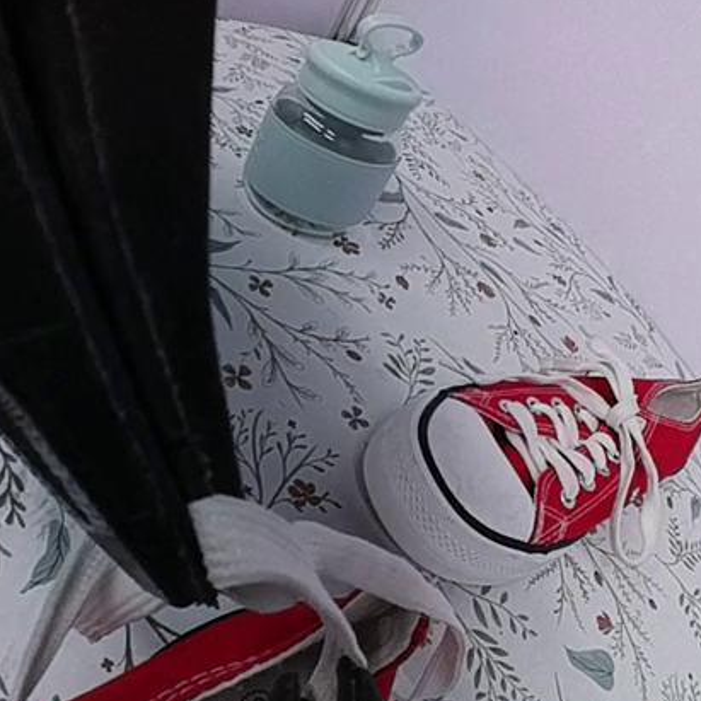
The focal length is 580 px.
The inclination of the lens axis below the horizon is 39°.
